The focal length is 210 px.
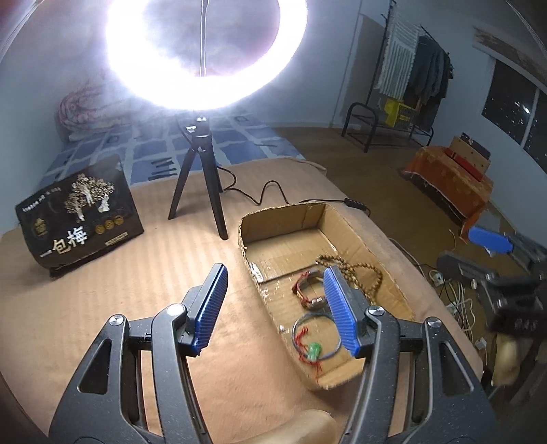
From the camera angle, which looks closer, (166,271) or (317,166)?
(166,271)

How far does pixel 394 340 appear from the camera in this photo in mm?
56

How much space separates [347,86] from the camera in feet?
5.573

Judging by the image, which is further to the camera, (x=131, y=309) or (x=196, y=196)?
(x=196, y=196)

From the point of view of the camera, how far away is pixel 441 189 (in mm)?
1162

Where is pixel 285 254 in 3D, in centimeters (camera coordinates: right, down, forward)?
(1.8, 6.3, 34.6)

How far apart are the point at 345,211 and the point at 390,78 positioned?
172.2cm

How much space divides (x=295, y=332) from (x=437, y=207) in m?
1.518

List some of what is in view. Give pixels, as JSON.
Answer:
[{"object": "bangle", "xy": [316, 336]}]

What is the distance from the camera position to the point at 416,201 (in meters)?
1.204

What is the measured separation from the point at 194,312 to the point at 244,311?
0.715 ft

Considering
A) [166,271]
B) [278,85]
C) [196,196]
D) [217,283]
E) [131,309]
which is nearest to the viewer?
[217,283]

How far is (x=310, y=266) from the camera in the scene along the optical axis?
335 millimetres

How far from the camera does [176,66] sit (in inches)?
7.50

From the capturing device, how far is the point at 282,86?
147.7 centimetres

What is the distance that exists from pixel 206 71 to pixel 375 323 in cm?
29.6

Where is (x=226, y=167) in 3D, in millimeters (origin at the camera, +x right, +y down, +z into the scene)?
(-128, -130, 540)

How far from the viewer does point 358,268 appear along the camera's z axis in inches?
12.53
